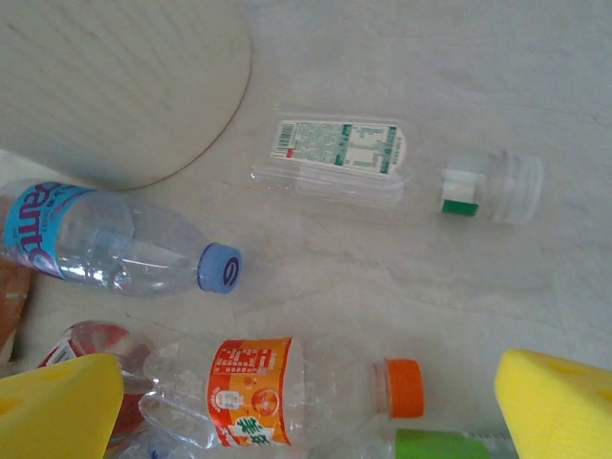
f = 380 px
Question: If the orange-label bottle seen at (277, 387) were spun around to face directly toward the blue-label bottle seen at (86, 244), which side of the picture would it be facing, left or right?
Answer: left

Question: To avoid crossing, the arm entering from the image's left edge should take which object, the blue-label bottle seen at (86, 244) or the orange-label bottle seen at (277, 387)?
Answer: the blue-label bottle

